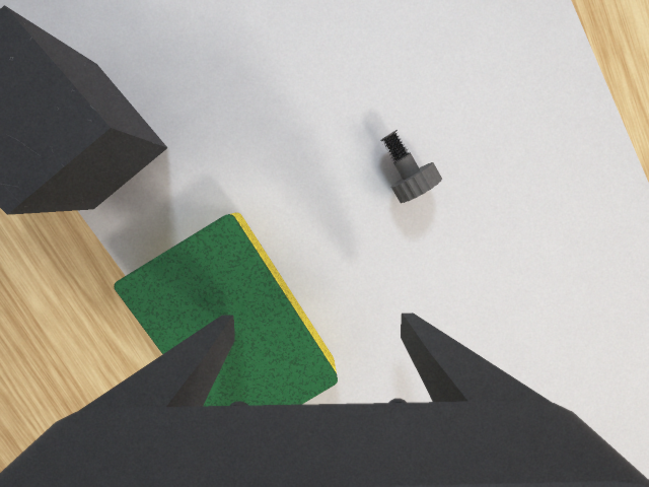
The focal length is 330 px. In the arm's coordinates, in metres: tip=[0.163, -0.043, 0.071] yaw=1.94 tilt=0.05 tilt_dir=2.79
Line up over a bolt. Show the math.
Bolt: pixel (410, 171)
Going straight down, the gripper lands at: (315, 302)
Offset right in the picture ~ 0.047 m
Offset up in the picture ~ 0.072 m
Picture right, in the arm's axes = (cos(yaw), sin(yaw)) = (cos(1.94), sin(1.94)) = (-0.361, 0.933)
Picture up, in the arm's axes = (-sin(yaw), cos(yaw)) = (-0.933, -0.361)
Move = offset right * picture right + offset up * picture up = 0.047 * (-0.361, 0.933) + 0.072 * (-0.933, -0.361) = (-0.084, 0.018) m
Target = tip + move = (0.163, -0.043) + (-0.084, 0.018) = (0.079, -0.025) m
Length of the move = sqrt((-0.084)**2 + 0.018**2) = 0.086 m
Lined up to begin with (within 0.02 m)? 0.086 >= 0.02, so no
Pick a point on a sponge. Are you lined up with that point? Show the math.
Sponge: pixel (258, 303)
Going straight down, the gripper lands at: (315, 302)
Offset right in the picture ~ -0.029 m
Offset up in the picture ~ 0.008 m
Picture right, in the arm's axes = (cos(yaw), sin(yaw)) = (cos(1.94), sin(1.94)) = (-0.361, 0.933)
Picture up, in the arm's axes = (-sin(yaw), cos(yaw)) = (-0.933, -0.361)
Move = offset right * picture right + offset up * picture up = -0.029 * (-0.361, 0.933) + 0.008 * (-0.933, -0.361) = (0.003, -0.030) m
Target = tip + move = (0.163, -0.043) + (0.003, -0.030) = (0.166, -0.073) m
Length of the move = sqrt(0.003**2 + (-0.030)**2) = 0.030 m
Lined up (within 0.02 m)? 0.030 >= 0.02, so no
